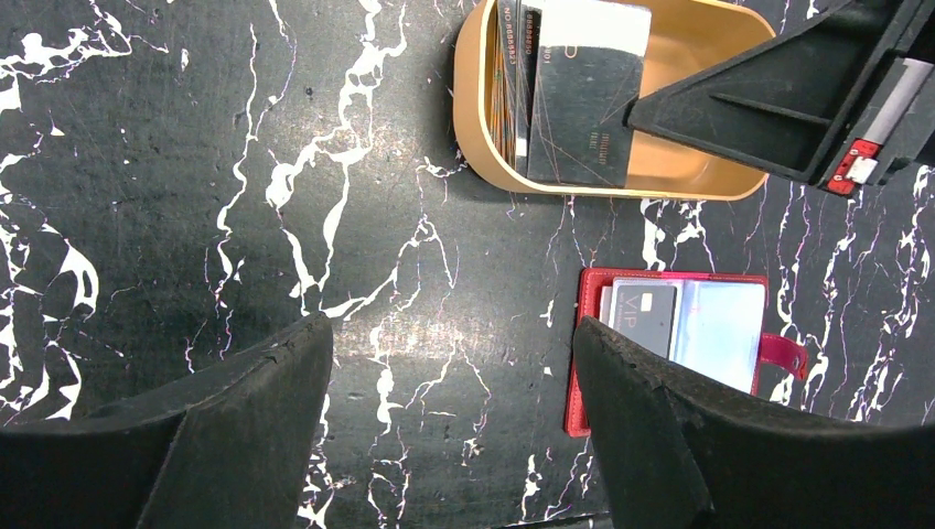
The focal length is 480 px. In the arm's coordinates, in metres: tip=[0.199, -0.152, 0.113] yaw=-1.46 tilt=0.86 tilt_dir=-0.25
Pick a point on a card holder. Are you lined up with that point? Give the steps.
Card holder: at (781, 353)
Spot straight below the gripper: (379, 287)
Gap right in the image ≈ 0.275 m
Gap up in the image ≈ -0.057 m
Image right, in the arm's axes = (cos(yaw), sin(yaw)) = (cos(-1.46), sin(-1.46)) = (0.111, -0.994)
Image up, in the arm's axes = (-sin(yaw), cos(yaw)) = (0.994, 0.111)
Move = gap right × image right + gap up × image up = 0.275 × (0.111, -0.994) + (-0.057) × (0.994, 0.111) = (-0.026, -0.280) m
New position = tip + move = (0.199, -0.152) + (-0.026, -0.280) = (0.173, -0.432) m
Distance to move = √((-0.026)² + (-0.280)²) = 0.281 m
Lined up (within 0.02 m)? 0.281 ≥ 0.02, so no
